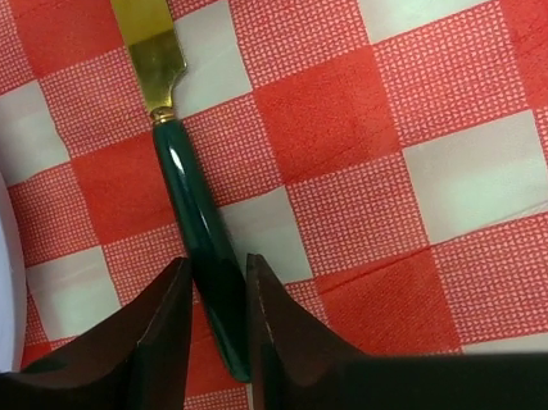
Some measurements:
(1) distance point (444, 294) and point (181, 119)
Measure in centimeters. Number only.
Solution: 8.7
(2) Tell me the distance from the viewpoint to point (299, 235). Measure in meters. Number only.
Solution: 0.145
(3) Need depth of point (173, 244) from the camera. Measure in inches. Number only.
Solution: 6.1
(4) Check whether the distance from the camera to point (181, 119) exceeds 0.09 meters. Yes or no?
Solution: Yes
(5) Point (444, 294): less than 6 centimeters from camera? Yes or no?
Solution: No
